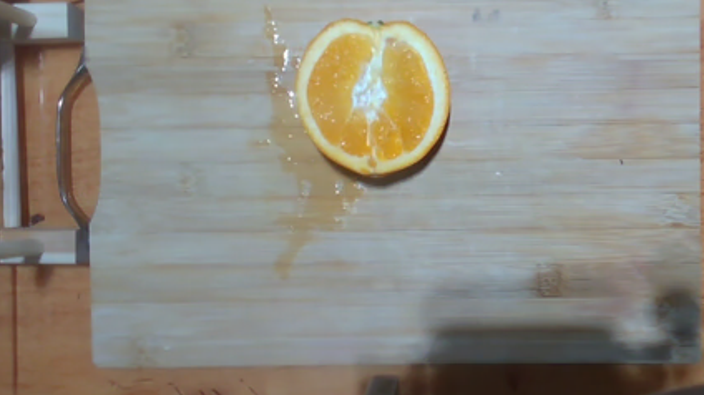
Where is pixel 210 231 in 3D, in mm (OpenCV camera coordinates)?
(-77, 19, 421)

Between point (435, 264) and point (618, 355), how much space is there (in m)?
0.112

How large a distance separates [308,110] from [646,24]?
18.8 cm

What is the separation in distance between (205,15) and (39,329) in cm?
20.1

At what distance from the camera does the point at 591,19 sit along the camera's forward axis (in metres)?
0.396

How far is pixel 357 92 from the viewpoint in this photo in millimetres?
371

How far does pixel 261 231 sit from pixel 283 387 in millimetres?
91

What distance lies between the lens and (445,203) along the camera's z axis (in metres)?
0.407

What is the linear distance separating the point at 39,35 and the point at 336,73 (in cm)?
17.1

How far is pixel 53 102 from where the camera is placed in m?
0.445

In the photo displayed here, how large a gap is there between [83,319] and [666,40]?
359 mm

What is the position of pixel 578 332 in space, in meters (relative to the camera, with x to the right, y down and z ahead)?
(0.124, 0.074, 0.401)

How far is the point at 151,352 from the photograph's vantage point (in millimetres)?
426

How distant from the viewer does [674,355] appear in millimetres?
398

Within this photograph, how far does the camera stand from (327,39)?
0.369m

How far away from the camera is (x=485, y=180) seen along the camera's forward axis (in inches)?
15.93

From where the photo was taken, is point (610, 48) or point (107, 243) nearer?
point (610, 48)

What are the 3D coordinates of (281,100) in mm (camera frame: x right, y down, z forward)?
(-38, -53, 415)

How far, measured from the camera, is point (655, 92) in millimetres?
394

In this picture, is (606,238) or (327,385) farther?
(327,385)
